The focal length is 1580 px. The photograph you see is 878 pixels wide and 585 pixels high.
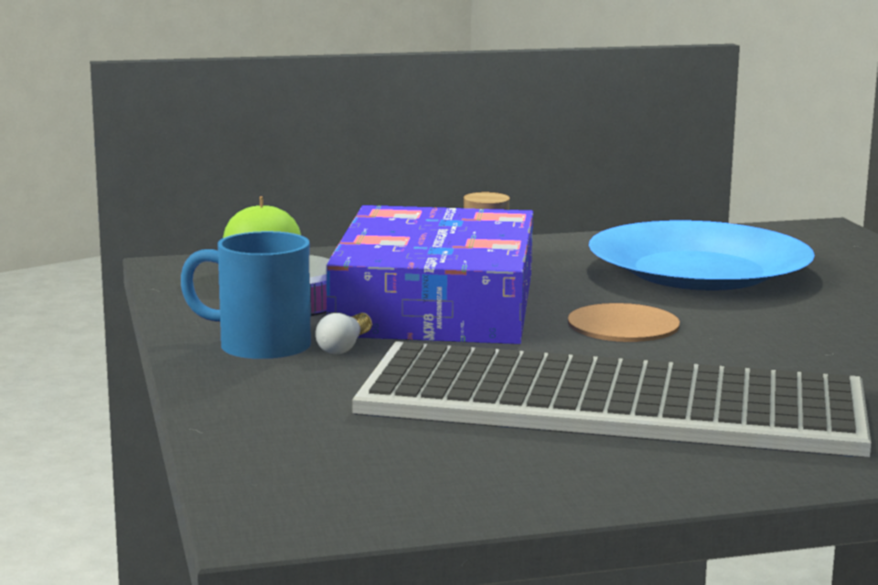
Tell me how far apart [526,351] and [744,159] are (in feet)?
11.881

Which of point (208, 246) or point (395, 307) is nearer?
point (395, 307)

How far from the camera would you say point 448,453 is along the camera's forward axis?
106.1 centimetres

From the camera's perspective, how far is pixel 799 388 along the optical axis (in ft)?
3.764

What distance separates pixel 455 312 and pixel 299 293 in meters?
0.129

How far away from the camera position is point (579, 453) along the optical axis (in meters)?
1.063

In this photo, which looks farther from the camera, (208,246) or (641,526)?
(208,246)

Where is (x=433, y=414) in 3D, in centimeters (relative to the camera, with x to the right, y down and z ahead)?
(-0.4, 8.6, 111.4)

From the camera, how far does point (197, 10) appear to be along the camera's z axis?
16.262ft

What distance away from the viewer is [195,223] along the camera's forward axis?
72.73 inches

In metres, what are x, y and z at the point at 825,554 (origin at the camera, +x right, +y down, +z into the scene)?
(0.730, 0.495, 2.980)

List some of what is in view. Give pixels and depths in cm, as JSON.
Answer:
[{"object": "mug", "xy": [258, 293], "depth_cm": 122.7}, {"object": "box", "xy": [434, 273], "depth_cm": 127.2}]

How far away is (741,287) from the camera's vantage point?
1.437 m

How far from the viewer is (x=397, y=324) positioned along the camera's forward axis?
1.288 meters

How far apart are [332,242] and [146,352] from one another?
65.5cm

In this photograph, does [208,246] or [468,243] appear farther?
[208,246]

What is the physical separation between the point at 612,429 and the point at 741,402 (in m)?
0.097

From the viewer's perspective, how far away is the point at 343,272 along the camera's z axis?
1279mm
